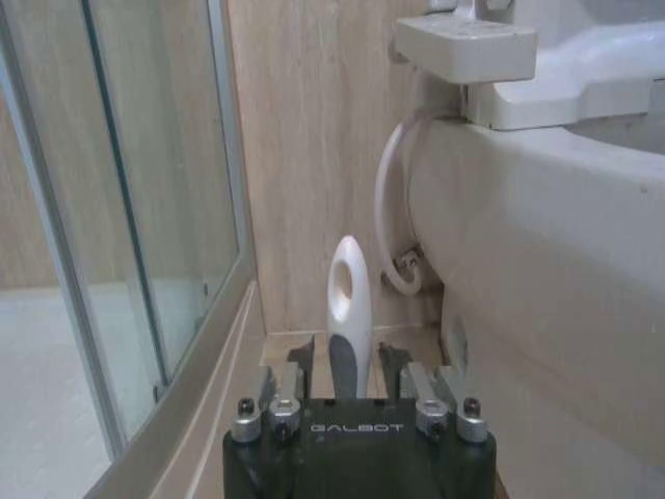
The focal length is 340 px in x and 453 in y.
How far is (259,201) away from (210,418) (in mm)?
316

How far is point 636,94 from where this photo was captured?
33.6 cm

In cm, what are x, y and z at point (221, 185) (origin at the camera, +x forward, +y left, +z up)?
(61.1, 19.9, 9.2)

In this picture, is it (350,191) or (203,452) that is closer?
(203,452)

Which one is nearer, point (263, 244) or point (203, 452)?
point (203, 452)

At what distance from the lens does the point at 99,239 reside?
1.025ft

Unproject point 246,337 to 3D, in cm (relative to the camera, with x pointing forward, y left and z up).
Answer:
(64.9, 16.3, -12.2)

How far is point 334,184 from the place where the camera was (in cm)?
70.2

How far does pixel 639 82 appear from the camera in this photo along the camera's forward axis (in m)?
0.336

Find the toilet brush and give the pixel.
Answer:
(350, 312)

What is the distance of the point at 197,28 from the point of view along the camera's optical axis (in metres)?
0.543

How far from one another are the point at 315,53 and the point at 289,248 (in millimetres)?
295

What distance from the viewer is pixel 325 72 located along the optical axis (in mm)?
630

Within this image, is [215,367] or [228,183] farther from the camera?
[228,183]

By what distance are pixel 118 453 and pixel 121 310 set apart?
101 millimetres

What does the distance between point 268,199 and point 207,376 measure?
28.9cm

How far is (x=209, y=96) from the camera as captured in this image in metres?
0.575

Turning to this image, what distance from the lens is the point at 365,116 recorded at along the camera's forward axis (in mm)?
669
